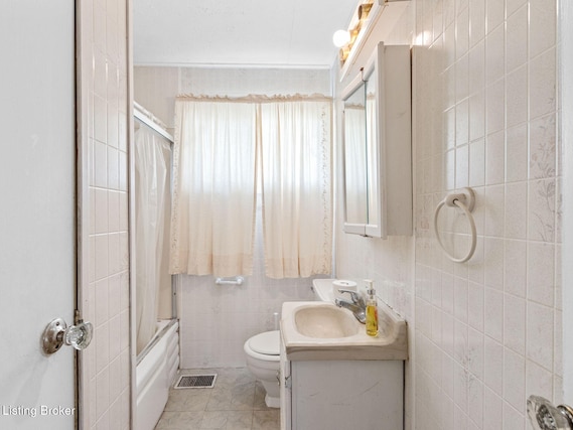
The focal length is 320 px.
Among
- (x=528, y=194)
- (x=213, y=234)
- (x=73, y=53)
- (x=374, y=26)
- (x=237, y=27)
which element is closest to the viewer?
(x=528, y=194)

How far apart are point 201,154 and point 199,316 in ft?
4.27

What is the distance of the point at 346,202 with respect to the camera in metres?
1.77

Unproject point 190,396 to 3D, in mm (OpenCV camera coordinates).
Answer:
(-671, 1270, 2215)

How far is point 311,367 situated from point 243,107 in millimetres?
1970

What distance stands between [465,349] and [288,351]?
62 cm

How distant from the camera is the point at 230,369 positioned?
255cm

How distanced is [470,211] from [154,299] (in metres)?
2.00

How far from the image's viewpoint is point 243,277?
259 cm

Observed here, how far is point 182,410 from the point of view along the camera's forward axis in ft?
6.79

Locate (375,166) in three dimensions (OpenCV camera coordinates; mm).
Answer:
(352, -192, 1264)

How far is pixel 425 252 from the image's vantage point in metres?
1.10

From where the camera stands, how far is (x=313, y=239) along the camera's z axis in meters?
2.51

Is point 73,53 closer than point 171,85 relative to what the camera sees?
Yes

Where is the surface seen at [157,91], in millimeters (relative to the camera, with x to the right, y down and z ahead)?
(-1037, -996, 2538)

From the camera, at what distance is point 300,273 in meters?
2.52

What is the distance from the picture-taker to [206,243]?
97.2 inches

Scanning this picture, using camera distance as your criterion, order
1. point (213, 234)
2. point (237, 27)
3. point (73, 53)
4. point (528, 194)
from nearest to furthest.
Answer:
point (528, 194), point (73, 53), point (237, 27), point (213, 234)

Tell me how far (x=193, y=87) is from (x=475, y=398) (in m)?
2.61

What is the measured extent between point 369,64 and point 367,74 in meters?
0.05

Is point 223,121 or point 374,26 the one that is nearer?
point 374,26

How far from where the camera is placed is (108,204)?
3.27 ft

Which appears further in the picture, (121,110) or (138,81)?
(138,81)
